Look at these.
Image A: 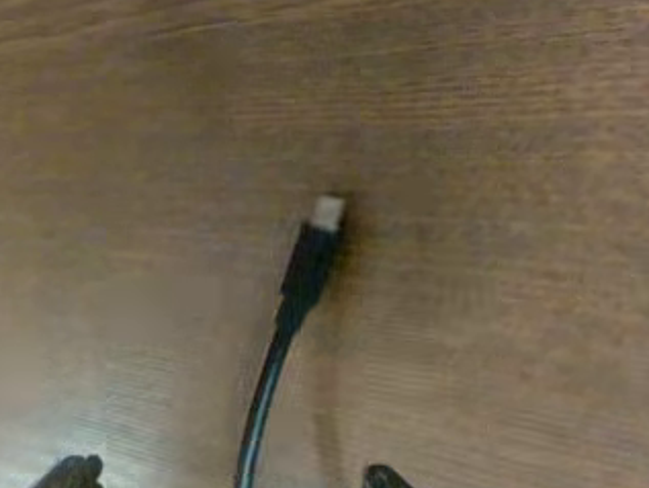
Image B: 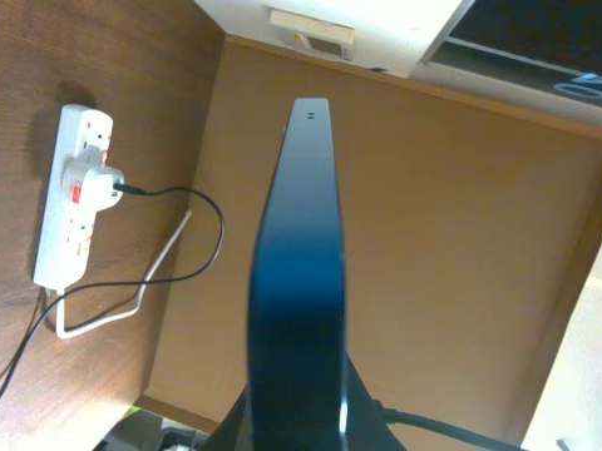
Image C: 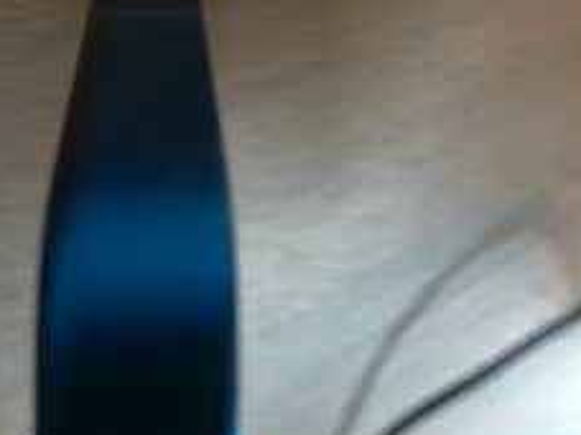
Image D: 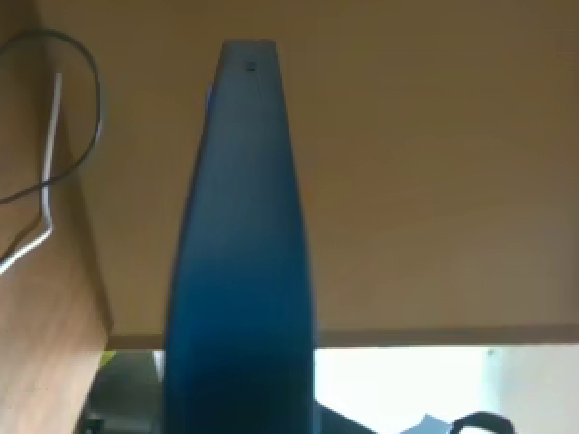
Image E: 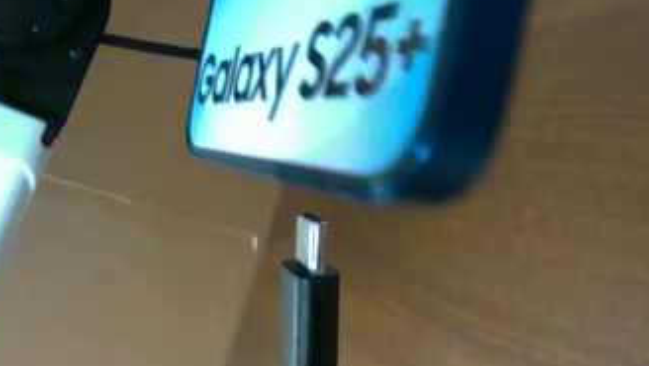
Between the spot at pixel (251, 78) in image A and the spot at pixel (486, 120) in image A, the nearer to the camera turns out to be the spot at pixel (486, 120) in image A.
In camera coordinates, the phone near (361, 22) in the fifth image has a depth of 6 cm.
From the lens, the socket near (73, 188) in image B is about 43 cm away.
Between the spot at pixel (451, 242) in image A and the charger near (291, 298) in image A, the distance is 4 cm.
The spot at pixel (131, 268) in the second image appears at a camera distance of 69 cm.
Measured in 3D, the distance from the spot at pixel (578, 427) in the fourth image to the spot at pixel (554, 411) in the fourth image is 16 cm.
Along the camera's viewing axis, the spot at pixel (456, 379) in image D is 303 cm out.
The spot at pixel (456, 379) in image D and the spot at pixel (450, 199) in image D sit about 231 cm from each other.
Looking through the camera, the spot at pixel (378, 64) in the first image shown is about 15 cm away.
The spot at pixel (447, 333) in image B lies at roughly 81 cm from the camera.
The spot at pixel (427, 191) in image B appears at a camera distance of 78 cm.
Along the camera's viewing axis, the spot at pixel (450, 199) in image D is 94 cm out.
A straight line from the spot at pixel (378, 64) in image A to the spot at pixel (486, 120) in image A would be 3 cm long.
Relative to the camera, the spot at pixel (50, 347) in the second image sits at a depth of 53 cm.
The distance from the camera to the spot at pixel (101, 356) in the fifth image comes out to 85 cm.
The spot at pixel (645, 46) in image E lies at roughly 44 cm from the camera.
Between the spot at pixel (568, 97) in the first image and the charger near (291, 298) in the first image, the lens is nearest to the spot at pixel (568, 97) in the first image.
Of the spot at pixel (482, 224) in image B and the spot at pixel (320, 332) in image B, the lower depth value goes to the spot at pixel (320, 332) in image B.
